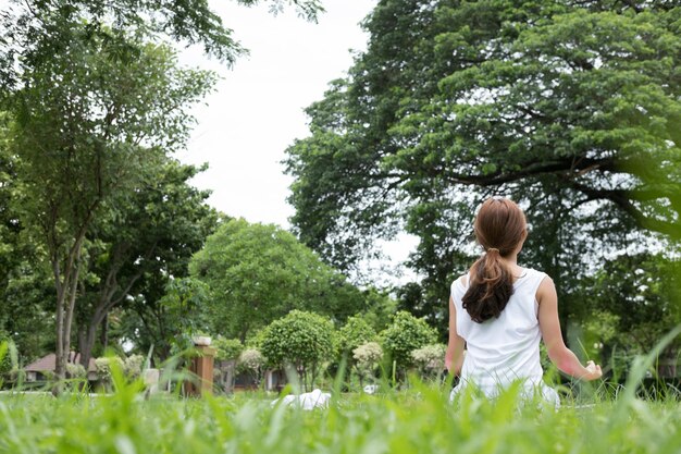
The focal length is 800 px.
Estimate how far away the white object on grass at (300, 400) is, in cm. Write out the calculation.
Edges: (271, 405), (329, 393)
Physical size ~ 16.9 cm
Size in the image = sqrt((329 - 271)**2 + (405 - 393)**2) = 59 px
Depth = focal length * physical size / size in the image = 800 * 16.9 / 59 = 229.2 cm
